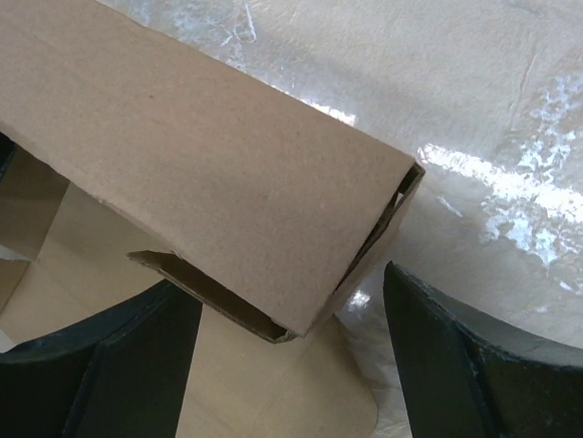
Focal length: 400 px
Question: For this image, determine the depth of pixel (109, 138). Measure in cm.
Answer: 10.4 centimeters

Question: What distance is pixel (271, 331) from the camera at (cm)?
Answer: 10.1 centimeters

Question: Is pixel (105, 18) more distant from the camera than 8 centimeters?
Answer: yes

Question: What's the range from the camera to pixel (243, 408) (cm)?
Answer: 20.4 centimeters

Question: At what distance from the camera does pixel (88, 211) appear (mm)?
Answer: 241 millimeters

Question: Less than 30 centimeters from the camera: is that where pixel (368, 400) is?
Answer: yes

